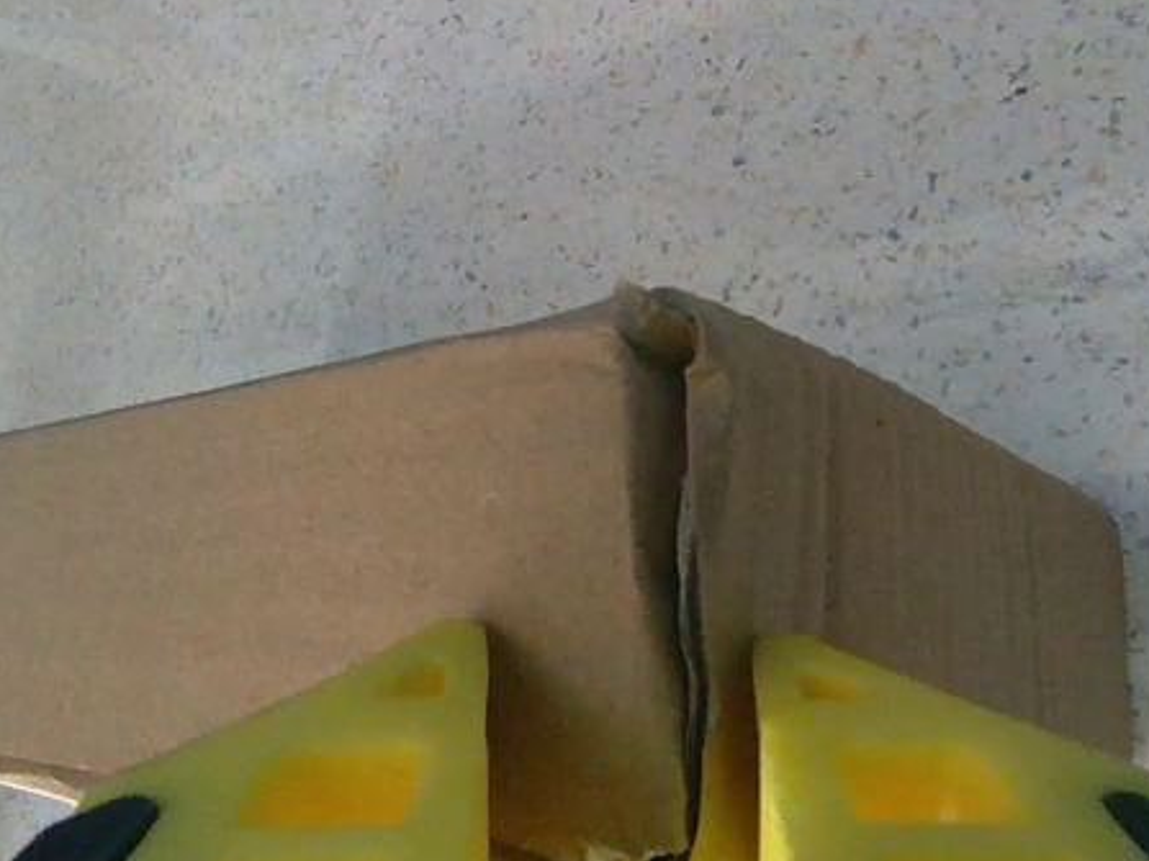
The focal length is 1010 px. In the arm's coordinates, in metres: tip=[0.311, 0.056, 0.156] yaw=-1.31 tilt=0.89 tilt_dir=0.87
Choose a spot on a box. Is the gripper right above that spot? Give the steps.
Box: pixel (250, 538)
Going straight down, the gripper lands at: (1043, 609)
Error right in the picture ≈ -0.046 m
Error up in the picture ≈ 0.014 m
Picture right, in the arm's axes = (cos(yaw), sin(yaw)) = (cos(-1.31), sin(-1.31)) = (0.258, -0.966)
Picture up, in the arm's axes = (-sin(yaw), cos(yaw)) = (0.966, 0.258)
Move = error right · picture right + error up · picture up = -0.046 · (0.258, -0.966) + 0.014 · (0.966, 0.258) = (0.002, 0.048) m
New position = tip + move = (0.311, 0.056) + (0.002, 0.048) = (0.313, 0.104) m
Distance to move = √(0.002² + 0.048²) = 0.048 m
Lined up (within 0.02 m)? 0.048 ≥ 0.02, so no
